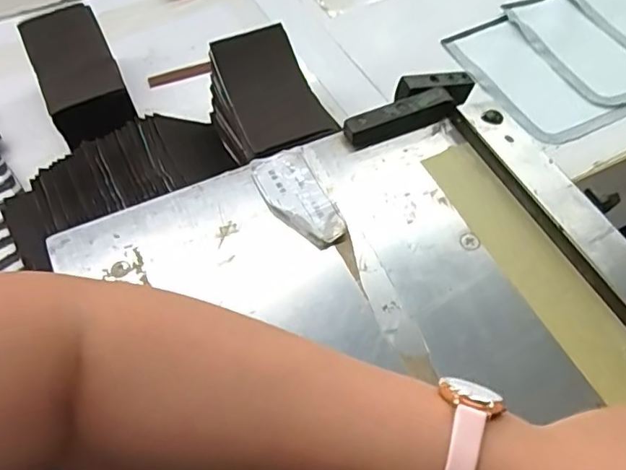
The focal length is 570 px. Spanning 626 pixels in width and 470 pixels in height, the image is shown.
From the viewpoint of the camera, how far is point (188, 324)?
25.1 centimetres

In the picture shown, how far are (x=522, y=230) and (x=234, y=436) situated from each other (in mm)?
225

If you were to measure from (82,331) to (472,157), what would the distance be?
0.275 m

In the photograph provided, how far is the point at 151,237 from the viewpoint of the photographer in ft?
1.157

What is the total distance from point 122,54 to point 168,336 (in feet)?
1.633

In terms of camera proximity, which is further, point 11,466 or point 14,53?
point 14,53

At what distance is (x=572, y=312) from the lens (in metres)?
0.324

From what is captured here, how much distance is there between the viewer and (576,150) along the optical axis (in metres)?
0.546

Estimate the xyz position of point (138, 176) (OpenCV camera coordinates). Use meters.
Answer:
(-0.152, -0.051, 0.493)

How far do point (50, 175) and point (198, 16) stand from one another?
0.303 meters

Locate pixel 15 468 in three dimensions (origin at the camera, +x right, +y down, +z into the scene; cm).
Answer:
(-12.5, 9.8, 23.3)

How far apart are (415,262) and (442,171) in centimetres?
7.7

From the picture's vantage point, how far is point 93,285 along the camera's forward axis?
0.261 meters

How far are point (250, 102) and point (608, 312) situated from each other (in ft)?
1.346

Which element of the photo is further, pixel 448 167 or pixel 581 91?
pixel 581 91

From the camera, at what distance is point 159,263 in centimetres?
34.4

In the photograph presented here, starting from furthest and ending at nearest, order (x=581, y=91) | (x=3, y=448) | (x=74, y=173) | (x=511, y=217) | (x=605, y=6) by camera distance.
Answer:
(x=605, y=6) → (x=581, y=91) → (x=74, y=173) → (x=511, y=217) → (x=3, y=448)

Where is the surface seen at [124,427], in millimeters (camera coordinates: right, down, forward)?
(-76, 78, 226)

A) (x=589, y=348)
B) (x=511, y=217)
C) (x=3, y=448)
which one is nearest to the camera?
(x=3, y=448)

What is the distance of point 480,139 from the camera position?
15.31 inches

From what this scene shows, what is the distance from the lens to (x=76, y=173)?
49.8cm

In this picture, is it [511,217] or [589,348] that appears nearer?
[589,348]

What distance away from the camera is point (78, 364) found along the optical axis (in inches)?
9.34
